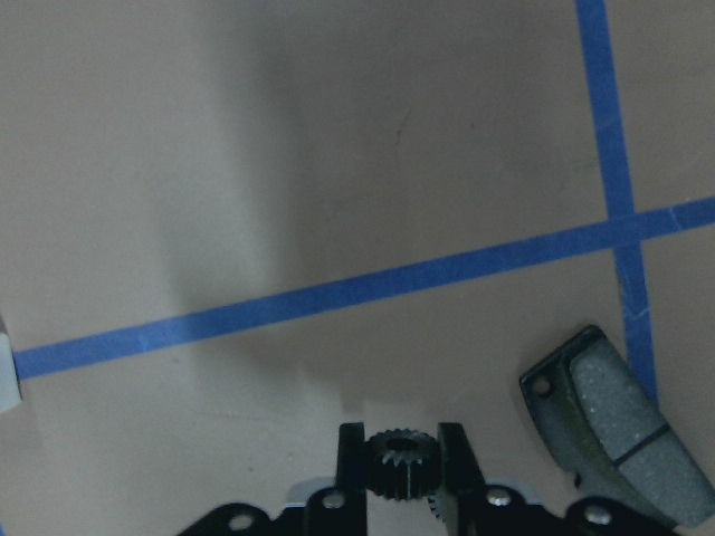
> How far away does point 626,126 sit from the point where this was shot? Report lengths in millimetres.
178
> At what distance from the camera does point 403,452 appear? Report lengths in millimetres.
143
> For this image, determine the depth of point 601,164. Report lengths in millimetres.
179
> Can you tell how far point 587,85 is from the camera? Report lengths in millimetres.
175
